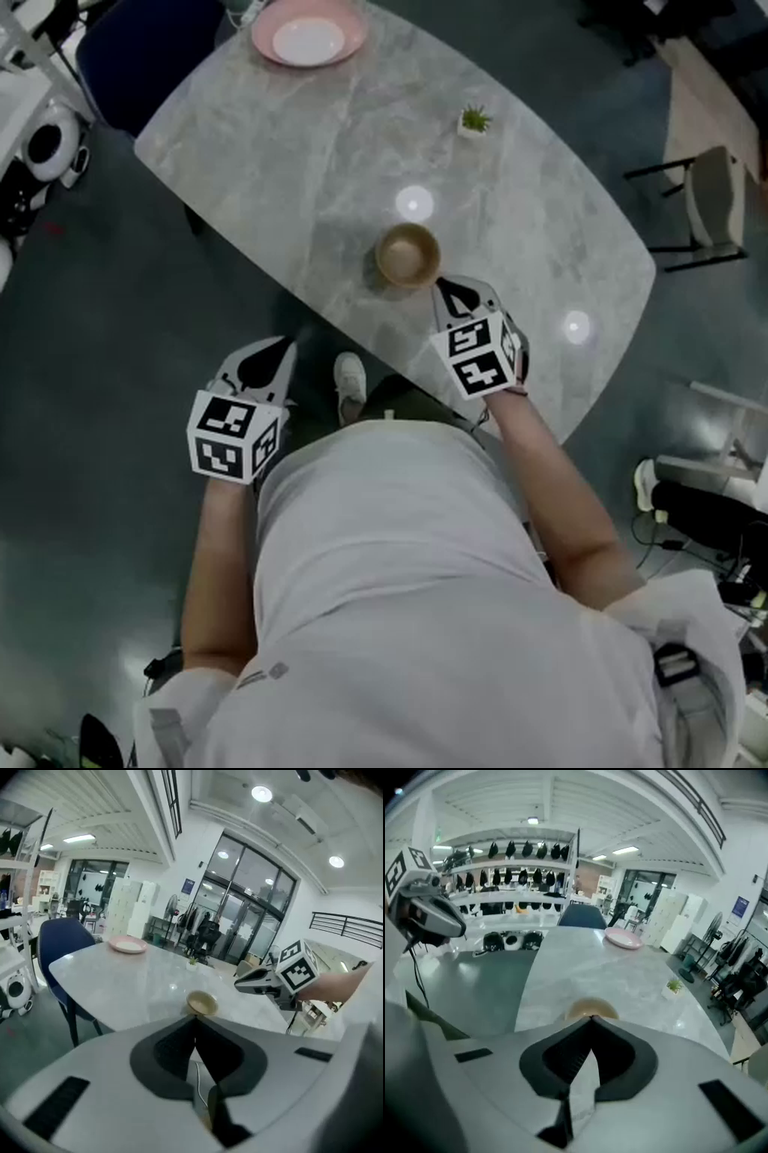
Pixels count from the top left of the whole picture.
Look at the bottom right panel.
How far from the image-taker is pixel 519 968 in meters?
1.397

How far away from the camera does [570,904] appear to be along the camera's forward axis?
3.062ft

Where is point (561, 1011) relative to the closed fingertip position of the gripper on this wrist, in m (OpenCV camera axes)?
(-0.047, 0.078, 0.180)

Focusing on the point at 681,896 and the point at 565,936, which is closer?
the point at 565,936

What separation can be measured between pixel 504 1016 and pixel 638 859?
20.786 feet

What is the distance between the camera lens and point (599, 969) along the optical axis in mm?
433

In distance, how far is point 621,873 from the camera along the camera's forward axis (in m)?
4.868

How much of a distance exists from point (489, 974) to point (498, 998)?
0.401 meters

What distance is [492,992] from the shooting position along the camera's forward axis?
106.6cm

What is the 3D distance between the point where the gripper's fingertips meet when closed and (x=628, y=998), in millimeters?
290

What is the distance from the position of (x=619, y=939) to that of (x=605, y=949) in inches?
6.70

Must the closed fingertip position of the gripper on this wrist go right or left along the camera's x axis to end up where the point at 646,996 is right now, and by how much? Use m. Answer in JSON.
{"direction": "right", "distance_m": 0.239}

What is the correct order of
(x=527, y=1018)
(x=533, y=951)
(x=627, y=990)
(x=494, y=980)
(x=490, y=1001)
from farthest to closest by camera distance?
(x=533, y=951)
(x=494, y=980)
(x=490, y=1001)
(x=627, y=990)
(x=527, y=1018)

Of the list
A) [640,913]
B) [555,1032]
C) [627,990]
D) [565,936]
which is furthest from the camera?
[640,913]

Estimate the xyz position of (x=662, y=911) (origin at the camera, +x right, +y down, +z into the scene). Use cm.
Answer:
(250.6, -149.3, 262.1)

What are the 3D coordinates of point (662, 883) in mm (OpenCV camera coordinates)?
(3163, -2998, 3038)

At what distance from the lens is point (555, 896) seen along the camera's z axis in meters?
1.448

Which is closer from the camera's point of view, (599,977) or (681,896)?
(599,977)

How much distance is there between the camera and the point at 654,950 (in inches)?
103.83

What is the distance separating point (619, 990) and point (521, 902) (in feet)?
6.888

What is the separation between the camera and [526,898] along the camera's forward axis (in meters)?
1.287

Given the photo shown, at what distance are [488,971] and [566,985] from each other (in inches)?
55.97

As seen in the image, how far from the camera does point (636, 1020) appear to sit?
0.277 metres

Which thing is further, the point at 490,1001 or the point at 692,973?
the point at 692,973

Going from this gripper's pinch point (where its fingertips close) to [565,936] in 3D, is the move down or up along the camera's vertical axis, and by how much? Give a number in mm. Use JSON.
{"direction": "up", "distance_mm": 190}

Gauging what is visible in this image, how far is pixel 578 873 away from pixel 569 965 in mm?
6518

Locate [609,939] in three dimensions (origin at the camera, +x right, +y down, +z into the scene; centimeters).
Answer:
(19.2, -13.3, 65.1)
